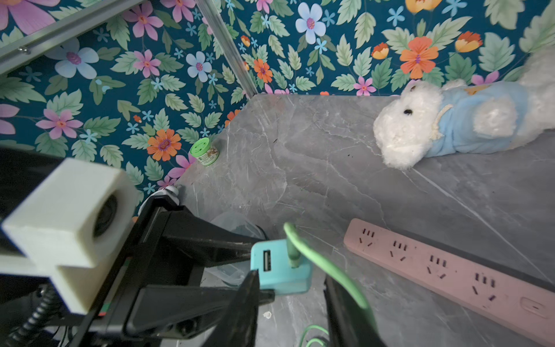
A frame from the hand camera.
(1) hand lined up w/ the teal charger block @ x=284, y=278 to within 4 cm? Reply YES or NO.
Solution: YES
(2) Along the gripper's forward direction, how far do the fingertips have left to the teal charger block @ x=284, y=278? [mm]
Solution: approximately 11 mm
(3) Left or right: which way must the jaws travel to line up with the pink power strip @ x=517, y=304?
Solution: right
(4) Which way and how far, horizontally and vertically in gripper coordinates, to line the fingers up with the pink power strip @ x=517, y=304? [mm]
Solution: 230 mm to the right, 113 mm down
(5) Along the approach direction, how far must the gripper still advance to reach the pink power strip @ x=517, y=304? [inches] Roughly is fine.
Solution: approximately 2 in
